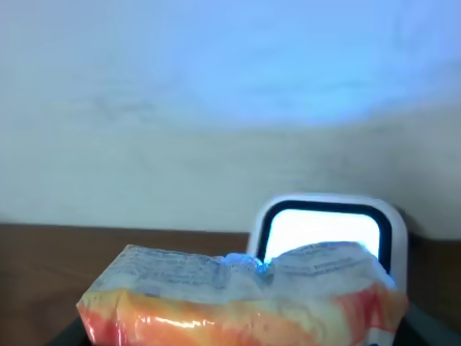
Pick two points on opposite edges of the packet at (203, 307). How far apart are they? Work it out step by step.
True size ~ 6.9 cm
Opposite edges: (78, 307), (406, 307)
Apparent size = 406 - 78 = 328 px
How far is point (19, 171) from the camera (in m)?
0.337
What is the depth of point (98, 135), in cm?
26.2
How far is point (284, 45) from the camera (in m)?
0.177
